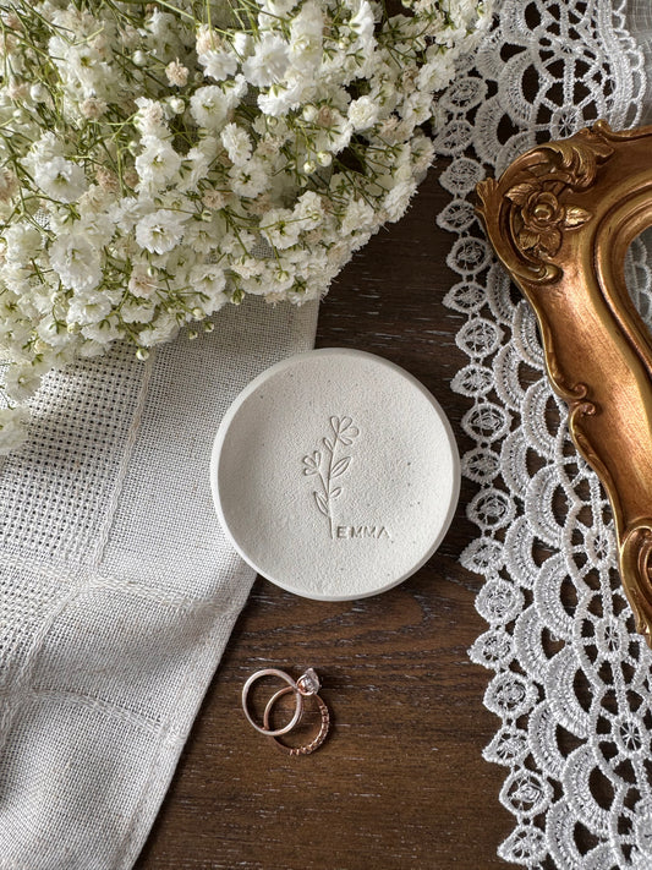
spatial distance the round clay trinket dish near 335,475 to the plain ring band near 290,687: 6.5 centimeters.
lens-to-plain ring band near 290,687 distance: 34.7 centimeters.
the round clay trinket dish depth value: 34.9 centimeters.
closer to camera (the surface at 208,116 vs the surface at 569,461): The surface at 208,116.
the rose gold ring near 314,739 depth from viewpoint: 34.7 centimeters.
